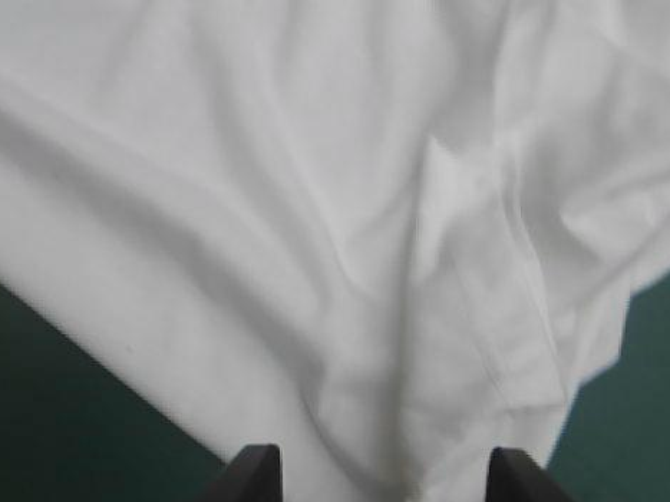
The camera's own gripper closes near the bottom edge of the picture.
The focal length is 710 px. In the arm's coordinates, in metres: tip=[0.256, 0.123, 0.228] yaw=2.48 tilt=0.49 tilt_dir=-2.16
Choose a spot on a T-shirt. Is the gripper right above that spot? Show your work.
T-shirt: at (279, 215)
Going straight down, the gripper lands at: (392, 445)
Offset right in the picture ≈ -0.046 m
Offset up in the picture ≈ 0.088 m
Picture right, in the arm's axes = (cos(yaw), sin(yaw)) = (cos(2.48), sin(2.48)) = (-0.789, 0.614)
Picture up, in the arm's axes = (-sin(yaw), cos(yaw)) = (-0.614, -0.789)
Move = offset right × picture right + offset up × picture up = -0.046 × (-0.789, 0.614) + 0.088 × (-0.614, -0.789) = (-0.018, -0.098) m
New position = tip + move = (0.256, 0.123) + (-0.018, -0.098) = (0.238, 0.025) m
Length of the move = √((-0.018)² + (-0.098)²) = 0.100 m
Lined up (within 0.02 m)? 0.100 ≥ 0.02, so no
